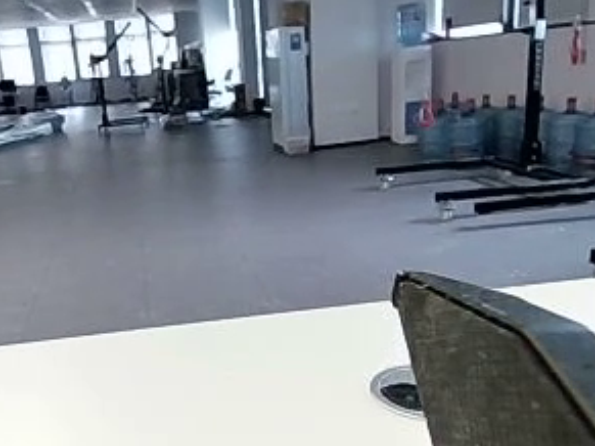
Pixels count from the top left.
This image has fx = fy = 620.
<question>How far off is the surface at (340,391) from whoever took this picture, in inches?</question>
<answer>About 14.4 inches from the camera.</answer>
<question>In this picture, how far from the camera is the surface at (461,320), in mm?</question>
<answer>Close to 84 millimeters.</answer>
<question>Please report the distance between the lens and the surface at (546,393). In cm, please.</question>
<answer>About 6.7 centimeters from the camera.</answer>
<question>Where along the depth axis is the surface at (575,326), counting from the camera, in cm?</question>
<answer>Roughly 7.4 centimeters.</answer>
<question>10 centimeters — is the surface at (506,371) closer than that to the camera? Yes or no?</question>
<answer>Yes.</answer>
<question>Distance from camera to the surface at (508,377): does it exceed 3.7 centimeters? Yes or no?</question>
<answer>Yes.</answer>
